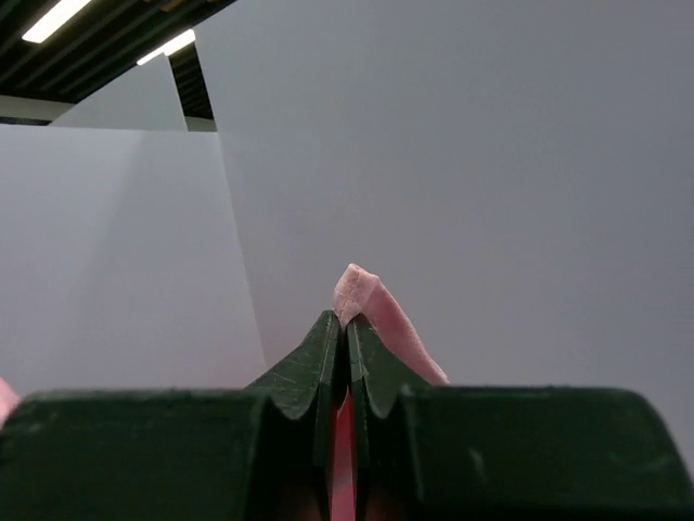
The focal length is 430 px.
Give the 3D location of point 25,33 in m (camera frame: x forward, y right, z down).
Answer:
(3.504, -2.646, -1.872)

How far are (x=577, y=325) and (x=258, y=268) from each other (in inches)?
29.13

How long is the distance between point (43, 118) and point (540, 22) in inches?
218.09

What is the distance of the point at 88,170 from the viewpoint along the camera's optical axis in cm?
85.6

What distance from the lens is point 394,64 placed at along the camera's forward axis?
2.462ft

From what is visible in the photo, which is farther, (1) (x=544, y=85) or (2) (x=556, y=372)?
(2) (x=556, y=372)

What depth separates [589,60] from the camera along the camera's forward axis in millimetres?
596

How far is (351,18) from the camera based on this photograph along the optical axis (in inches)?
30.42

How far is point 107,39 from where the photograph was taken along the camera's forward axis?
3655 mm

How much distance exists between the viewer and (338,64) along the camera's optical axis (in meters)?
0.811

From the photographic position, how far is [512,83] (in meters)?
0.655

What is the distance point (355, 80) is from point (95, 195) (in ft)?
1.873

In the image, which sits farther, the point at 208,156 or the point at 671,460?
the point at 208,156

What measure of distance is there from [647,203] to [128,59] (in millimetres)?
4427

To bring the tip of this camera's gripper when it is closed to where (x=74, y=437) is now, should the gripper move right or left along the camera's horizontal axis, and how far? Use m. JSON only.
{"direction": "left", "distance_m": 0.017}

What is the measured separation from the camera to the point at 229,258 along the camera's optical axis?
1.113 metres

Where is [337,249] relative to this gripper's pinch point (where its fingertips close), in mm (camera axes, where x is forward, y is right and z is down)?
(794, -12, -41)

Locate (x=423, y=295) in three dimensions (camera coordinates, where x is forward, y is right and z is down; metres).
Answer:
(0.856, 0.158, 0.073)

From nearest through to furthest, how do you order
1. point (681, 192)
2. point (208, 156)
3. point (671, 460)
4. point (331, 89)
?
1. point (671, 460)
2. point (681, 192)
3. point (331, 89)
4. point (208, 156)

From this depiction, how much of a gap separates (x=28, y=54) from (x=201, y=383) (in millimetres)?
4399

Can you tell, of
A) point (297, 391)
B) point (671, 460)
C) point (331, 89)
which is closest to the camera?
point (671, 460)

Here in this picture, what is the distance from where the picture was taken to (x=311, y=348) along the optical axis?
0.337 feet

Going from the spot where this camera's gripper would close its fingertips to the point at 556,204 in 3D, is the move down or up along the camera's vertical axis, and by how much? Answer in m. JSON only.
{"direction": "up", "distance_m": 0.105}

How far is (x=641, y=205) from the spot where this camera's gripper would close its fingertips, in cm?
64.4

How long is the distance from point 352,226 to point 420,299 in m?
0.205

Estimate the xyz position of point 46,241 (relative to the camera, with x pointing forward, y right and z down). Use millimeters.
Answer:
(800, -566, -33)

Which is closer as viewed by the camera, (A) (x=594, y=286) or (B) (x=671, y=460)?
(B) (x=671, y=460)
